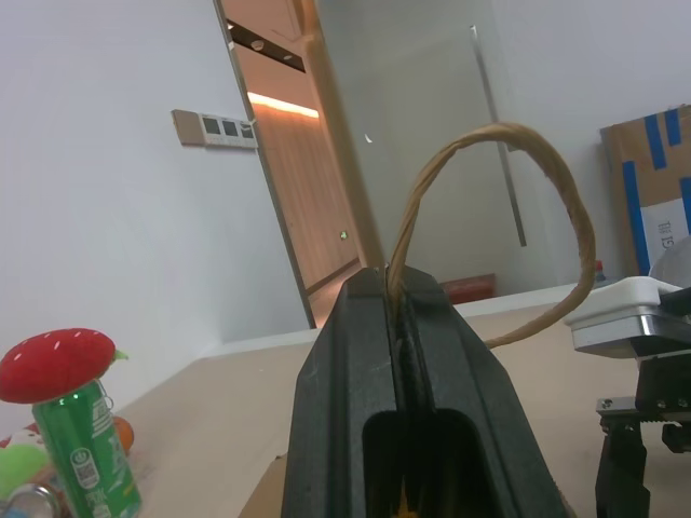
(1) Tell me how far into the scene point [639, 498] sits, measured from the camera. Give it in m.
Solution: 0.209 m.
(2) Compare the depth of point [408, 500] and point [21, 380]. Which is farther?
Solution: Point [21, 380].
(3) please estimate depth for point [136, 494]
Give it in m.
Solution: 0.411 m.
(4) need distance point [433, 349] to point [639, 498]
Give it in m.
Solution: 0.223 m.
